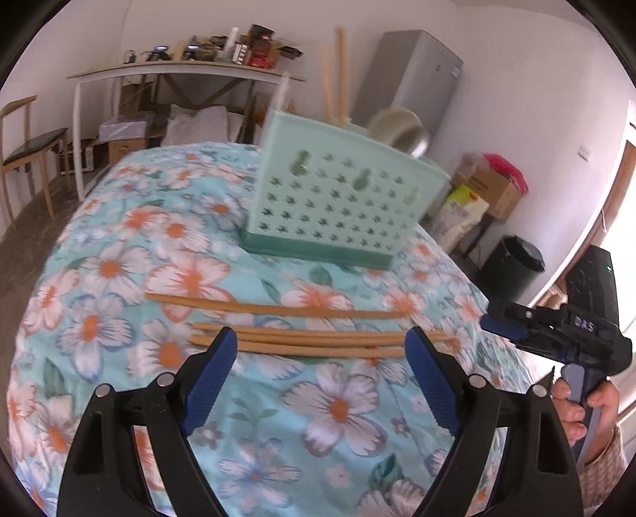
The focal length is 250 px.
which of the surface at [284, 91] and the surface at [359, 217] does the camera see from farther away -> the surface at [359, 217]
which of the surface at [365, 465] and the surface at [433, 169] does the camera see from farther away -> the surface at [433, 169]
which of the surface at [311, 302] and the surface at [281, 393] does the camera see from farther away -> the surface at [311, 302]
